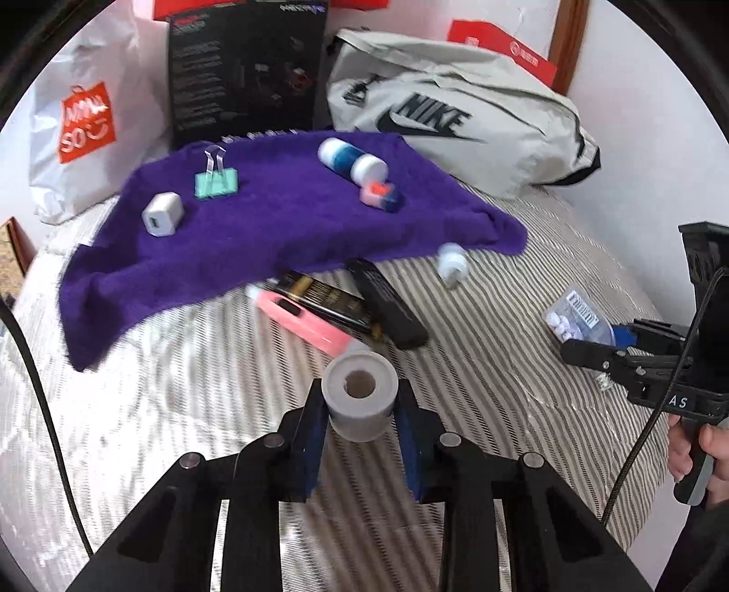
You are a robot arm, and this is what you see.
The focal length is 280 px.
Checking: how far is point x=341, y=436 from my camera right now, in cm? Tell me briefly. Point x=341, y=436 sits about 13.2 cm away.
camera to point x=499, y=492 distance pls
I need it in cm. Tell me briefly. Depth: 6.0 cm.
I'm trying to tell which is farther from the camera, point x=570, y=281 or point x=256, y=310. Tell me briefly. Point x=570, y=281 is further away.
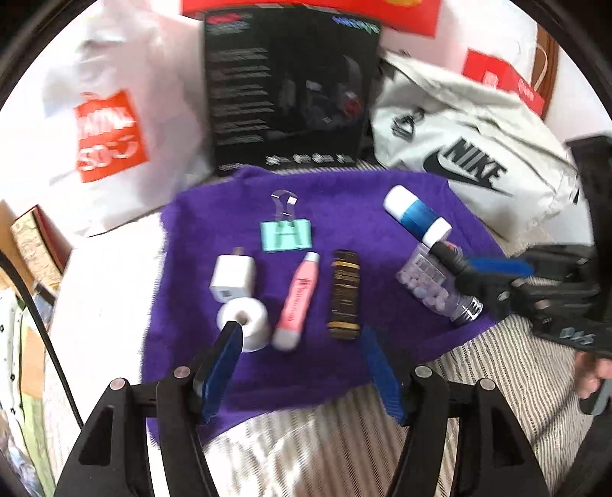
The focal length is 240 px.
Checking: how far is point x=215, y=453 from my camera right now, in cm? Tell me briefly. Point x=215, y=453 sits about 11.6 cm away.
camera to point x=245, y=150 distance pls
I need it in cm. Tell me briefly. Depth: 27.4 cm.
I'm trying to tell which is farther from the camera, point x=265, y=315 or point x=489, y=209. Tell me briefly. Point x=489, y=209 is further away.
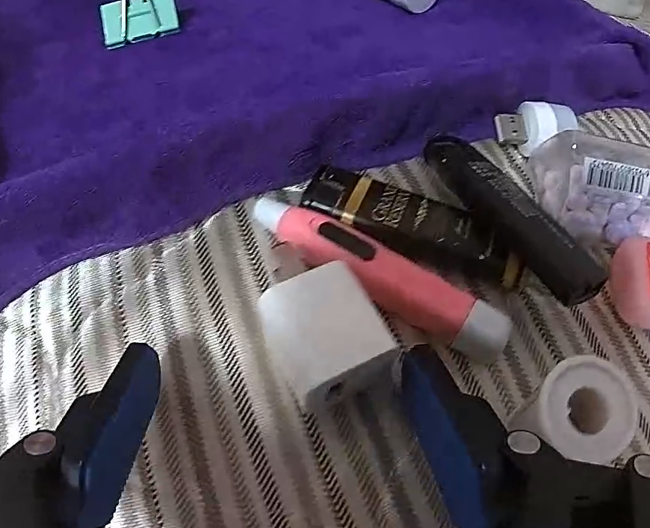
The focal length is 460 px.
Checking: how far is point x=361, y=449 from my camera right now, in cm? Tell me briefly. Point x=361, y=449 sits about 11.6 cm away.
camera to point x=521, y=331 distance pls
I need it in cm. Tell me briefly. Depth: 13.6 cm.
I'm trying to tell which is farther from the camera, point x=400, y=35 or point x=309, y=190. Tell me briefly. Point x=400, y=35 is further away.
